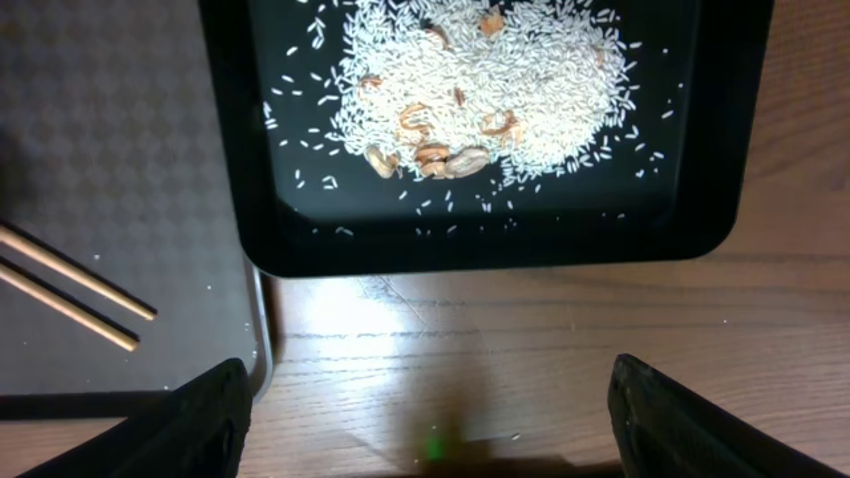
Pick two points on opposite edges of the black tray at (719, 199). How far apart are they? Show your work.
Actual span ≈ 27.9 cm
Opposite edges: (223, 138), (748, 138)
Span in pixels = 748 - 223 = 525 px
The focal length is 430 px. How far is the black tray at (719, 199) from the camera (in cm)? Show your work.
Distance from the camera = focal length · actual span / span in pixels = 430 · 27.9 / 525 = 22.9 cm
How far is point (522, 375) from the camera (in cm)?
30.8
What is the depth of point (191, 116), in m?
0.251
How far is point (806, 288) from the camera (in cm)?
29.0
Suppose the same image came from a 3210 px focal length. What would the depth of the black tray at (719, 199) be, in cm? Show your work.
Distance from the camera = focal length · actual span / span in pixels = 3210 · 27.9 / 525 = 170.6 cm
